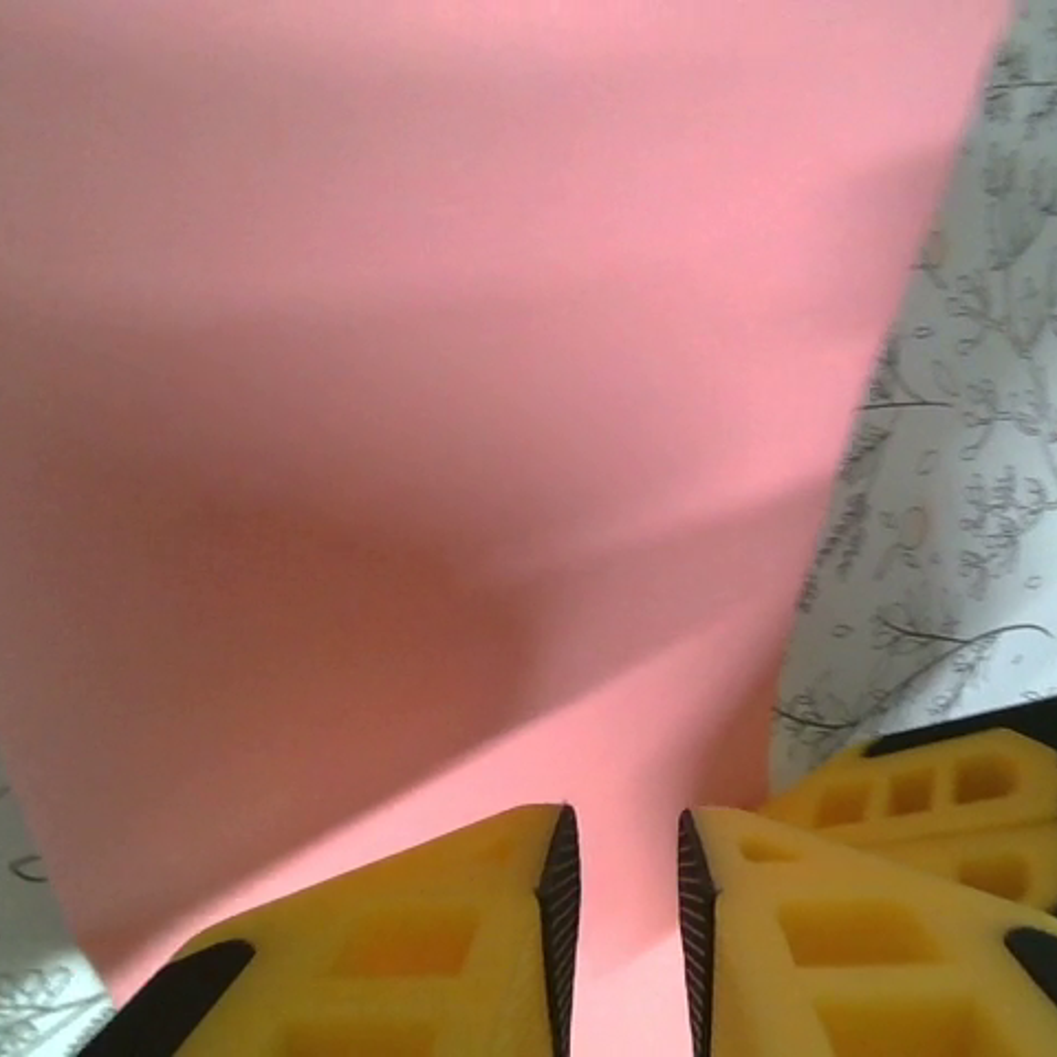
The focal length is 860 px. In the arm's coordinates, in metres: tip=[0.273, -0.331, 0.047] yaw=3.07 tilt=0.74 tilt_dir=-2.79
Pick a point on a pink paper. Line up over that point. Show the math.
Pink paper: pixel (388, 364)
Spot straight below the gripper: (501, 764)
Offset right in the picture ≈ -0.014 m
Offset up in the picture ≈ 0.052 m
Picture right, in the arm's axes = (cos(yaw), sin(yaw)) = (cos(3.07), sin(3.07)) = (-0.997, 0.072)
Picture up, in the arm's axes = (-sin(yaw), cos(yaw)) = (-0.072, -0.997)
Move = offset right * picture right + offset up * picture up = -0.014 * (-0.997, 0.072) + 0.052 * (-0.072, -0.997) = (0.010, -0.053) m
Target = tip + move = (0.273, -0.331) + (0.010, -0.053) = (0.283, -0.384) m
Distance to move = sqrt(0.010^2 + (-0.053)^2) = 0.054 m
Lined up already (within 0.02 m)? 0.054 >= 0.02, so no
